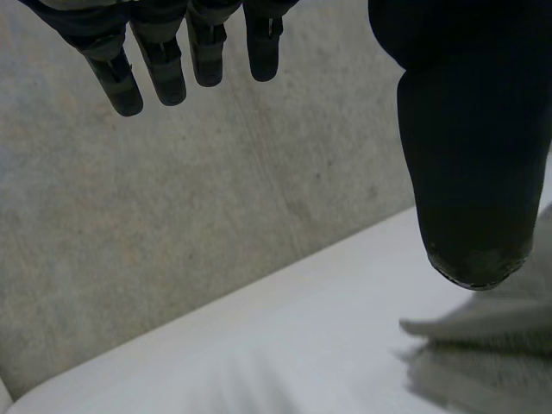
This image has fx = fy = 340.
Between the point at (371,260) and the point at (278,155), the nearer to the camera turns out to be the point at (371,260).
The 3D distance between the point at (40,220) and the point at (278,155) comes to 0.451 m.
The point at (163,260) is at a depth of 0.643 m.
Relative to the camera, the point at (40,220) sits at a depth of 0.583 m.
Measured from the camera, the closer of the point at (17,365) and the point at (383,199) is the point at (17,365).
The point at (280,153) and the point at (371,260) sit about 0.283 m from each other.
